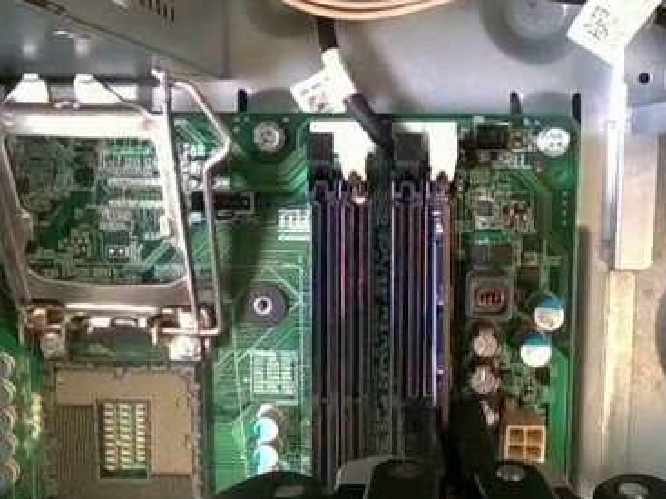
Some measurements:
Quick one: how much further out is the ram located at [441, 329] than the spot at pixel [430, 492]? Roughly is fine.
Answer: about 5 cm
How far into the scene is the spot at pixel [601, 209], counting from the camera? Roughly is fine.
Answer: about 18 cm
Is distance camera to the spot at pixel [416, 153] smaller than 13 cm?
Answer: no
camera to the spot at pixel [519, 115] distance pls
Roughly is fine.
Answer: about 18 cm
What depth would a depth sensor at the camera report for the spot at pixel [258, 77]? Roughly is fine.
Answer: about 19 cm
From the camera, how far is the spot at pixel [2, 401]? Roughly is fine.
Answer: about 20 cm
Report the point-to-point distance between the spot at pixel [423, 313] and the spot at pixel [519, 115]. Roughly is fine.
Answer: about 6 cm
